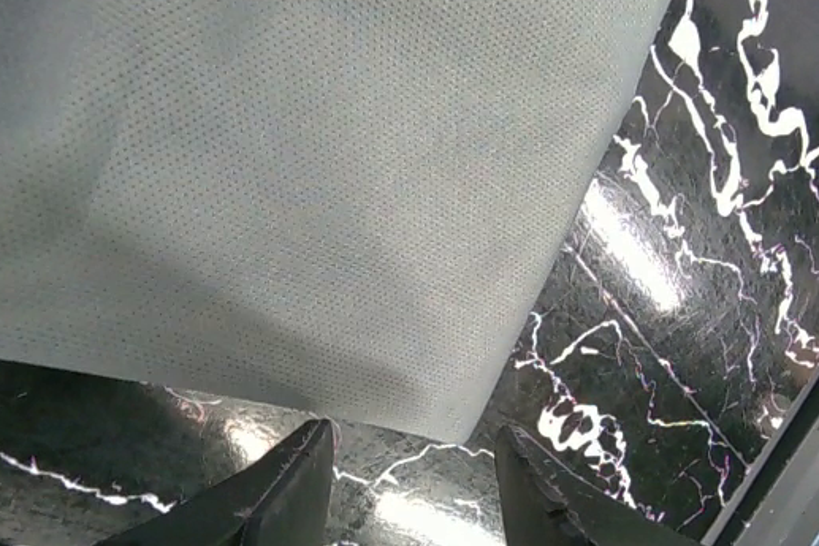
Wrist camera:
Input: Estimate the left/right move needed to align the gripper with the shirt at 263,182.
Output: left by 31 mm
Input: Along the gripper's forward direction, how far do the fingertips have left to the shirt at 263,182?
Output: ~28 mm
